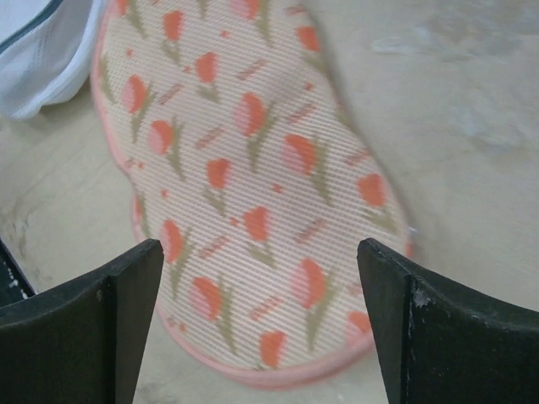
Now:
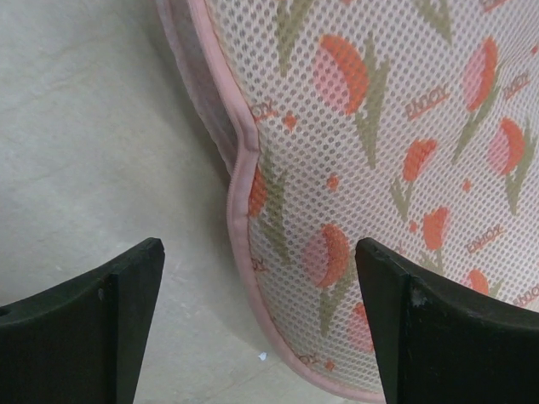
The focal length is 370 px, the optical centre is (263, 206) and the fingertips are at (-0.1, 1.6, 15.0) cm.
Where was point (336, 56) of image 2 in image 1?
[158, 129]
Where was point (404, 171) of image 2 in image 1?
[211, 182]
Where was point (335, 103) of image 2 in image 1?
[156, 150]
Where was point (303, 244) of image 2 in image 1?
[158, 234]
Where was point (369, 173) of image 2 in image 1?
[183, 185]
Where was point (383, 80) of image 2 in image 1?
[179, 133]
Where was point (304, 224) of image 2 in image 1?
[156, 223]
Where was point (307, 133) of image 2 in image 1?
[148, 169]
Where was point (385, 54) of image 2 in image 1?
[182, 120]
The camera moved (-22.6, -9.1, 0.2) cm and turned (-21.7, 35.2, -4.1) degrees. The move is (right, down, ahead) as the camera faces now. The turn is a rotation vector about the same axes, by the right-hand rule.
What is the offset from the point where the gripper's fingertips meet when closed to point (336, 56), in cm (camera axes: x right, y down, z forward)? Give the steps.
Match in image 1: (158, 129)
Lens distortion: small
Corrected for the turn = (158, 129) rotated by (21.7, -35.2, 4.1) degrees = (-266, -184)
Parallax in x = -266 - 336 = -602 px
Pixels from centre = -266 - 263 = -529 px
Depth = (focal length * move right - pixels from centre * move ahead) / parallax = (370 * (-22.6) - (-529) * 0.2) / (-602) = (-8362 - (-105.8)) / (-602) = -8256.2 / (-602) = 13.7 cm
Right of the camera = (x - centre x) * depth / focal length = (336 - 263) * 13.7 / 370 = 2.7 cm
Down from the camera = (y - centre y) * depth / focal length = (56 - 206) * 13.7 / 370 = -5.6 cm
From the fingertips = (right, down, depth) - fingertips = (2.7, -5.6, 13.7) - (-0.1, 1.6, 15.0) = (2.8, -7.2, -1.3) cm
Between the fingers? no
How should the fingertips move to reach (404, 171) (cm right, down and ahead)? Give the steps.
Match in image 1: (211, 182)
Lens distortion: small
Corrected for the turn = (211, 182) rotated by (21.7, -35.2, 4.1) degrees = (-109, -34)
Parallax in x = -109 - 404 = -513 px
Pixels from centre = -109 - 263 = -372 px
Depth = (focal length * move right - pixels from centre * move ahead) / parallax = (370 * (-22.6) - (-372) * 0.2) / (-513) = (-8362 - (-74.4)) / (-513) = -8287.6 / (-513) = 16.2 cm
Right of the camera = (x - centre x) * depth / focal length = (404 - 263) * 16.2 / 370 = 6.2 cm
Down from the camera = (y - centre y) * depth / focal length = (171 - 206) * 16.2 / 370 = -1.5 cm
From the fingertips = (right, down, depth) - fingertips = (6.2, -1.5, 16.2) - (-0.1, 1.6, 15.0) = (6.3, -3.1, 1.2) cm
Between the fingers? no
